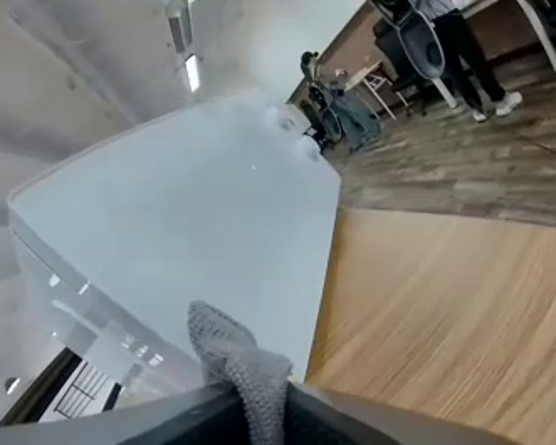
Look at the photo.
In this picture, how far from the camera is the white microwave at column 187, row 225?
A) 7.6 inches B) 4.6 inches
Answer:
A
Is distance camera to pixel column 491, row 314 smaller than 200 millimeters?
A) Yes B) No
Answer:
A
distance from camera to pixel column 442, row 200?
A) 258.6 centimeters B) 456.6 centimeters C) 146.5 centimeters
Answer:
C
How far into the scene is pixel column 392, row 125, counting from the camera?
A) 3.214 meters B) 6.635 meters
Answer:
A
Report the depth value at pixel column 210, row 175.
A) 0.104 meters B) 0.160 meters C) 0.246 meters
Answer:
C
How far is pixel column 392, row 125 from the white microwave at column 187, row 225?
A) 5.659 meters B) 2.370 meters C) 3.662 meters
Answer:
C
